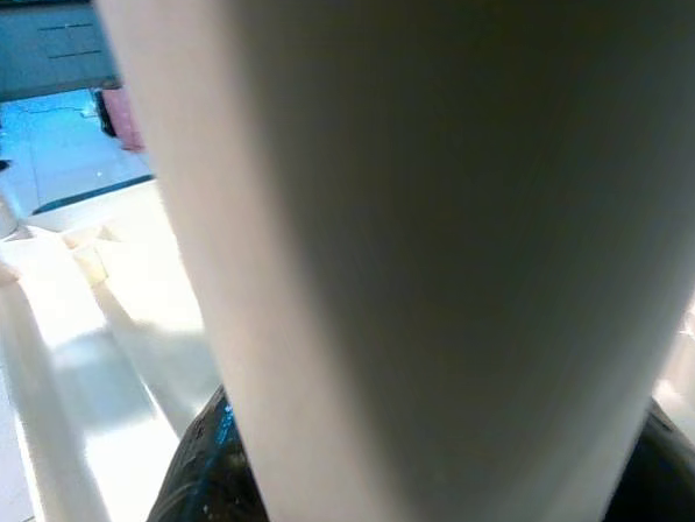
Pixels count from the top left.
For this image, determine the depth of the spot at (425, 217). Roughly is fine. Answer in a sentence.
The spot at (425, 217) has a depth from the camera of 46 mm.
If I'm looking through this camera, how far away is the spot at (581, 275)? Roughly is fine. Answer in a sentence.
From where the picture was taken, the spot at (581, 275) is about 49 mm away.
Estimate the camera's range to the spot at (328, 168). Roughly is fine. Answer in a sentence.
The z-distance from the camera to the spot at (328, 168) is 46 mm.
Which object, the spot at (649, 457) or the spot at (68, 360), has more distance to the camera? Answer in a sentence.
Of the two, the spot at (649, 457) and the spot at (68, 360), the farther is the spot at (68, 360).
Tell me how far into the scene the spot at (234, 458) sits, measured from the camera. Roughly is fine. Answer in a sentence.
From the lens, the spot at (234, 458) is about 65 mm away.
